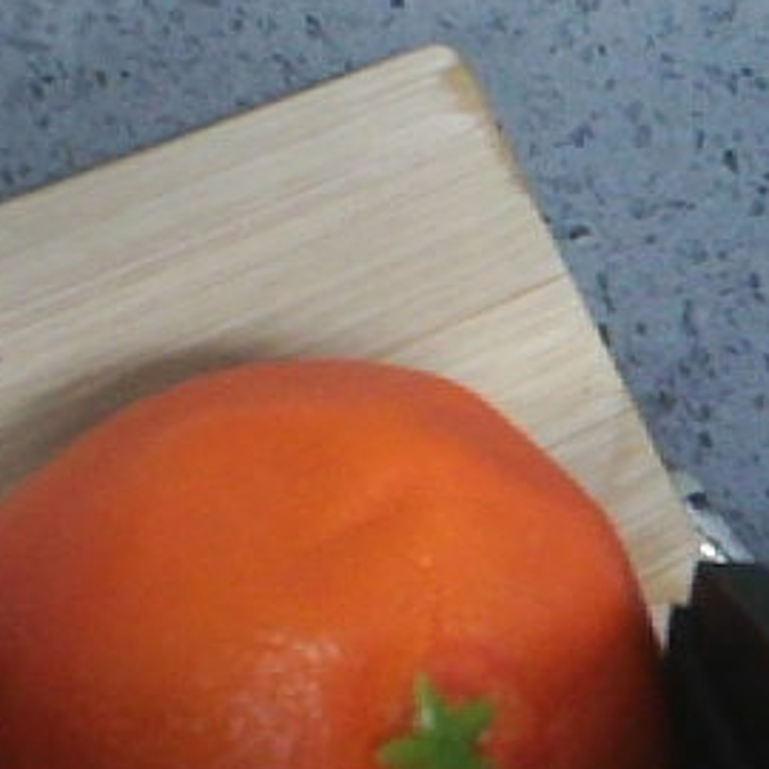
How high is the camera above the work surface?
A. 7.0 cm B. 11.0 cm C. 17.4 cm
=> C. 17.4 cm
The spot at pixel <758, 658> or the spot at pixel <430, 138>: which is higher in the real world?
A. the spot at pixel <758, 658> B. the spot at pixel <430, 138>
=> A. the spot at pixel <758, 658>
